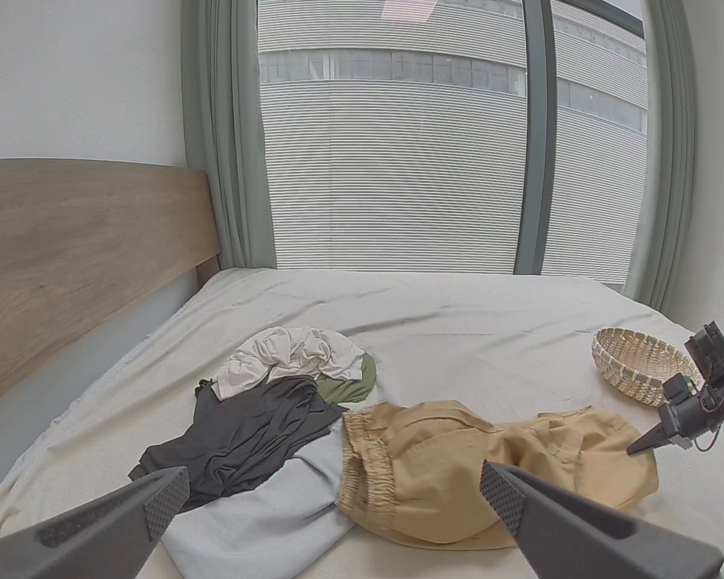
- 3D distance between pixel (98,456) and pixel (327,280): 103cm
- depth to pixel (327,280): 128cm
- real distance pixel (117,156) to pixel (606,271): 236cm
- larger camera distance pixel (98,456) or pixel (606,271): pixel (606,271)
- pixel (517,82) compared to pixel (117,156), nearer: pixel (117,156)
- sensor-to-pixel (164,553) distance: 22cm
